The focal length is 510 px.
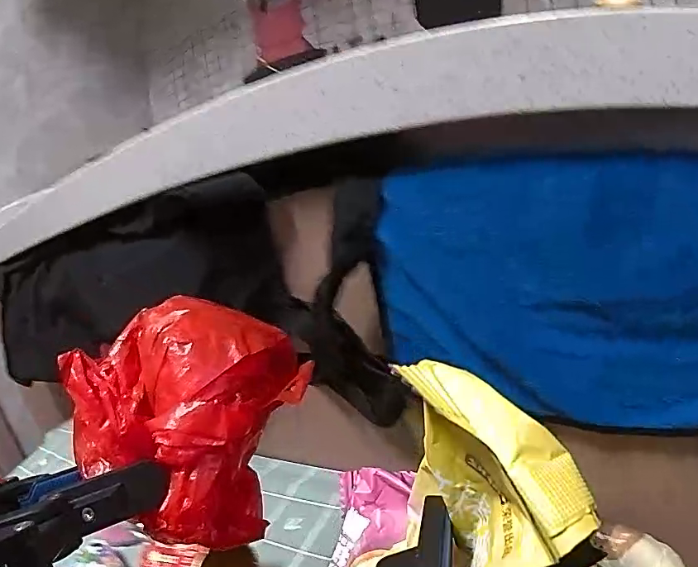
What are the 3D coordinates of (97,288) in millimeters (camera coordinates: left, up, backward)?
(282, 6, -520)

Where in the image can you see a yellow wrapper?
(507, 480)

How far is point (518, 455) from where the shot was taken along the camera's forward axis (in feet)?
0.307

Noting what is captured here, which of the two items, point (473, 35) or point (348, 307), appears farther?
point (348, 307)

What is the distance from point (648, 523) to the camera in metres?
0.294

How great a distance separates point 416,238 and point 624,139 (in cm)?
13.7

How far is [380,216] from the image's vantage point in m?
0.319

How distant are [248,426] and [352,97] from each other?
19.6cm

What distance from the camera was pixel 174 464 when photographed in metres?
0.177

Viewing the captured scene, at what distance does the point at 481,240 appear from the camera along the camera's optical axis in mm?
291

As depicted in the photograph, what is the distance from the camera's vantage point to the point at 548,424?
1.032 ft

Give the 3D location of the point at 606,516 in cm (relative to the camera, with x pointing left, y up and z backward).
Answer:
(-18.7, -17.0, -31.2)

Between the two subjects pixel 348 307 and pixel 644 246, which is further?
pixel 348 307

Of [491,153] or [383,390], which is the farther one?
[383,390]

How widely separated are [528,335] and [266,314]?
210mm

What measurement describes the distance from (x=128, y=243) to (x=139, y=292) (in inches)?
2.05

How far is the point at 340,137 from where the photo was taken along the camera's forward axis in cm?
30.3

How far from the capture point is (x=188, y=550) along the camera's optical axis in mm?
302
